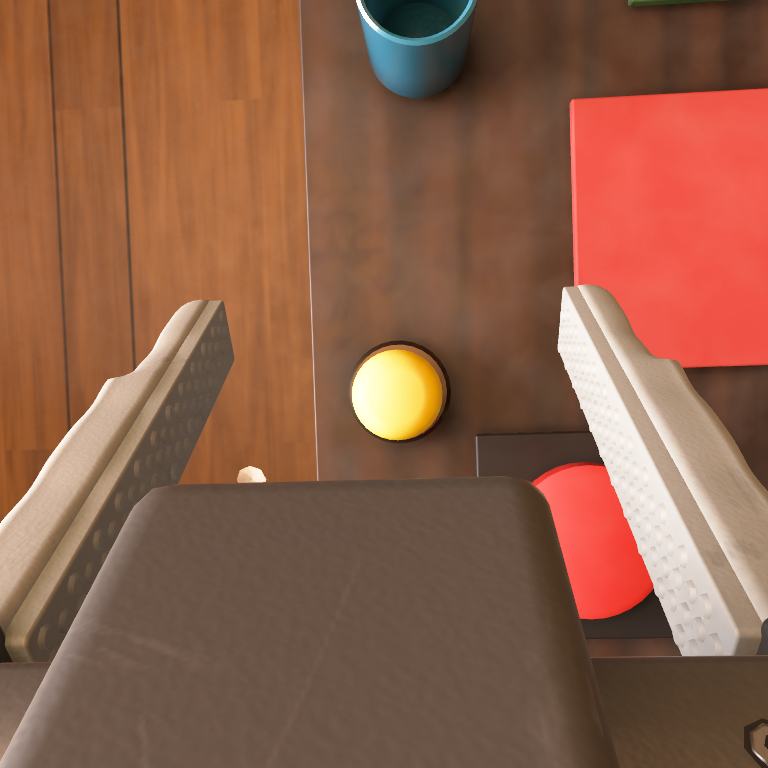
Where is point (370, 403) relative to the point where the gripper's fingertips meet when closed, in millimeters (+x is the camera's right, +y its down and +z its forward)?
(-10, 26, 242)

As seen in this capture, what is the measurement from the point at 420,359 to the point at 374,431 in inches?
2.06

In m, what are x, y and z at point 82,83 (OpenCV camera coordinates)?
(-0.559, -0.557, 1.263)

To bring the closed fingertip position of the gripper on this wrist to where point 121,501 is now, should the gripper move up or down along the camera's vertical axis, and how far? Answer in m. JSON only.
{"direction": "down", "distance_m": 0.033}

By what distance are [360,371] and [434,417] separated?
0.175 feet

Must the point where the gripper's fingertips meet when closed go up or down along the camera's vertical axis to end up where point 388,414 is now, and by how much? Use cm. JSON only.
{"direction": "down", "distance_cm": 3.3}

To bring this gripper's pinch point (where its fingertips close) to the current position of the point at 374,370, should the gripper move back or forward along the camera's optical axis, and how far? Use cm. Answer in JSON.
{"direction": "forward", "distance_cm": 24.3}

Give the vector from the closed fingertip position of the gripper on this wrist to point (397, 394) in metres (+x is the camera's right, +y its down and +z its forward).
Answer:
(0.006, 0.021, 0.241)

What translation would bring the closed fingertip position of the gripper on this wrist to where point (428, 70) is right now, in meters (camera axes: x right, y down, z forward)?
(0.025, -0.175, 0.246)

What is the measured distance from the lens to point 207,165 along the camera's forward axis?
4.120 ft

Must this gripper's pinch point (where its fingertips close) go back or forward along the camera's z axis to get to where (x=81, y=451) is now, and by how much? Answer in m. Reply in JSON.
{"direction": "back", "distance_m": 0.056}

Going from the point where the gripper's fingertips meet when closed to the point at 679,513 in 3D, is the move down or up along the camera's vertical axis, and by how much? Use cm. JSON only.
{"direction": "down", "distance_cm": 3.2}

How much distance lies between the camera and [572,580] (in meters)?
0.436

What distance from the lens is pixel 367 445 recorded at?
1.548 feet

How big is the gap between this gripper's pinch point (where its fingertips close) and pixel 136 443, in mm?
73

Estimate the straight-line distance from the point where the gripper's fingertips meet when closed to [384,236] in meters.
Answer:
0.311

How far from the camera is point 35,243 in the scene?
127.8 cm

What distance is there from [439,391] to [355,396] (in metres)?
0.051

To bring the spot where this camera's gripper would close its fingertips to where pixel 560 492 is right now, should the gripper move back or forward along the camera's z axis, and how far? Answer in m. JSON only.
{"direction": "forward", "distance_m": 0.267}

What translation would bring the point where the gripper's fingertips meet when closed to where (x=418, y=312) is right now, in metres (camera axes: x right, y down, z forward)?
(0.022, -0.034, 0.299)
